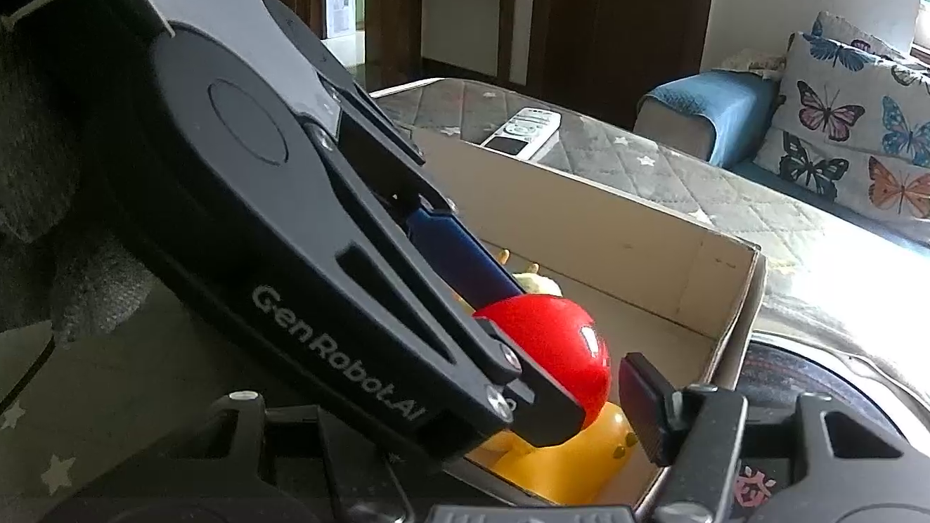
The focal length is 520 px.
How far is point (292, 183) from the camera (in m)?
0.071
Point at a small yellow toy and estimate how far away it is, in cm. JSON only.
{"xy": [567, 474], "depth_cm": 17.8}
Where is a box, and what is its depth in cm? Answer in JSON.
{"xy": [669, 287], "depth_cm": 29.8}
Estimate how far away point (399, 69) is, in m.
2.901
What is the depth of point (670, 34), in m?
2.102
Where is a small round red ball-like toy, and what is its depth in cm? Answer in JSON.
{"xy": [556, 332], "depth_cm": 15.7}
